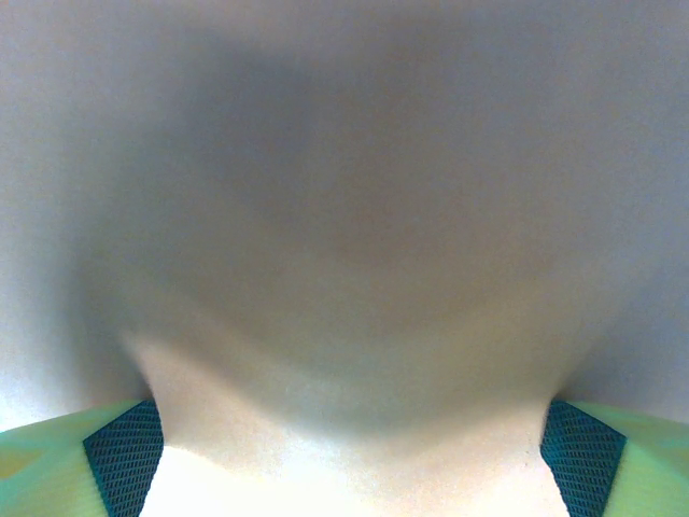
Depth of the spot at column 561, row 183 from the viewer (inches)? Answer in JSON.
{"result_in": 2.8}
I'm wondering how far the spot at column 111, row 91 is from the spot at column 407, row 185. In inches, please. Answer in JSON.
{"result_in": 2.0}
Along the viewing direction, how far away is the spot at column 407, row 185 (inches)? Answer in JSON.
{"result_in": 2.9}
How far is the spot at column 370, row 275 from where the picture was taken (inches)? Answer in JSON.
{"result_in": 3.1}
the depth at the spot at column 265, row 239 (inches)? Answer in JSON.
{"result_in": 3.0}
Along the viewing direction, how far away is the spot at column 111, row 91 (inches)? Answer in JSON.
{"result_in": 2.7}
